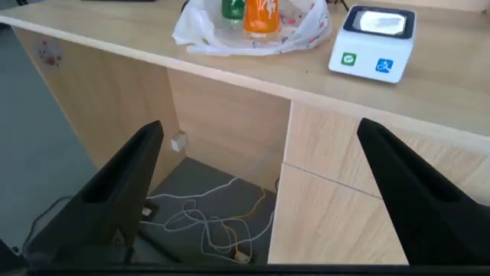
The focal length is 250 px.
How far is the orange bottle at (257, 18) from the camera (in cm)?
42.1
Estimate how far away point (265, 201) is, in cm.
134.6
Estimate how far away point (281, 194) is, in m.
0.47
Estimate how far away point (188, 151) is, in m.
1.56
